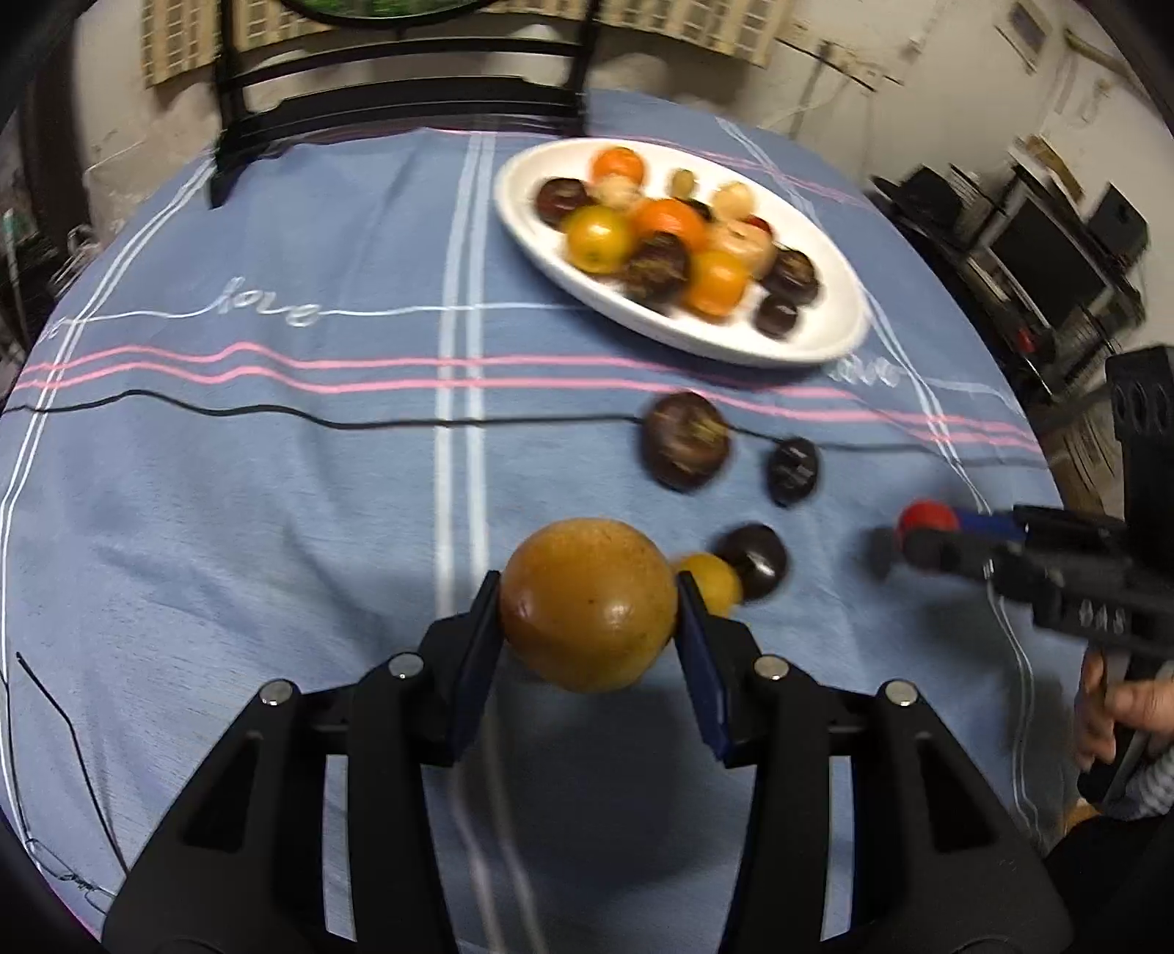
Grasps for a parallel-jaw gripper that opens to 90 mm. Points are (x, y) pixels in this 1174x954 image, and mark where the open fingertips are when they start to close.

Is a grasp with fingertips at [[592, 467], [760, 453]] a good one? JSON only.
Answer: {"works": false, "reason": "blocked"}

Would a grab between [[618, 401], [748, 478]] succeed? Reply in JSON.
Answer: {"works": true}

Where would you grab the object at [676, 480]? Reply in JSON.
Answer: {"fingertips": [[621, 405], [737, 492]]}

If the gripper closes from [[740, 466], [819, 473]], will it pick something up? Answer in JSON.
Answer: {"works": true}

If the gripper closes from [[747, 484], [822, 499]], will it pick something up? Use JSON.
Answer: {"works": true}

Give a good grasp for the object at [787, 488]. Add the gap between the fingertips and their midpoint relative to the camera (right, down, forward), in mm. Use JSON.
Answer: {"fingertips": [[751, 437], [817, 520]], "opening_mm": 50, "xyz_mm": [93, 6, 197]}

